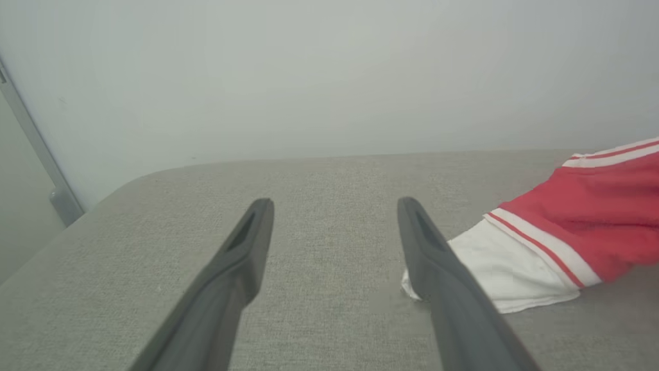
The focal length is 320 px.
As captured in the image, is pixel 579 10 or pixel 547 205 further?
pixel 579 10

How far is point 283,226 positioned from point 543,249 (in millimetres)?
224

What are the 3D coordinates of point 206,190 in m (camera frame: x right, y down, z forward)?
(-0.156, 0.007, 0.408)

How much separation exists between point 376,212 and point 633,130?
0.60 metres

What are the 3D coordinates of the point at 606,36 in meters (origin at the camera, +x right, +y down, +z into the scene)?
(0.462, -0.250, 0.486)

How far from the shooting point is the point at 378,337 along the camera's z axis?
20.8cm

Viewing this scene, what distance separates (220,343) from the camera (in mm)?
67

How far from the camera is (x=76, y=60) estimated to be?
0.60 m

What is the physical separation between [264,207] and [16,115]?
2.703 ft

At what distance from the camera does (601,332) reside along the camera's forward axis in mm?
189

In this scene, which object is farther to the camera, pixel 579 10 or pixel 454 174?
pixel 579 10

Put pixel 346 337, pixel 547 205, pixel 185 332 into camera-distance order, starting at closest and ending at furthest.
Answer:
pixel 185 332 → pixel 346 337 → pixel 547 205

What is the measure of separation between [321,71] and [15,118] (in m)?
0.62

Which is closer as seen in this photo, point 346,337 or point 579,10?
point 346,337

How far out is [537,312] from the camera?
0.21m

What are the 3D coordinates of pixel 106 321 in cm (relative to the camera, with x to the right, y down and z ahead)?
(-17.3, 10.6, 24.6)

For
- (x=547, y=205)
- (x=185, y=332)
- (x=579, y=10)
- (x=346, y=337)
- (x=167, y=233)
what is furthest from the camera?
(x=579, y=10)

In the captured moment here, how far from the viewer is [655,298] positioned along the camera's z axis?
20.3cm

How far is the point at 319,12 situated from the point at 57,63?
20.09 inches

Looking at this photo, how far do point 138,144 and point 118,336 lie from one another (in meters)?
0.55

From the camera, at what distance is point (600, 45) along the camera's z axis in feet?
1.62

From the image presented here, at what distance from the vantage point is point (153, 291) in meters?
0.27

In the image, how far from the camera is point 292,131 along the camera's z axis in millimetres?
628
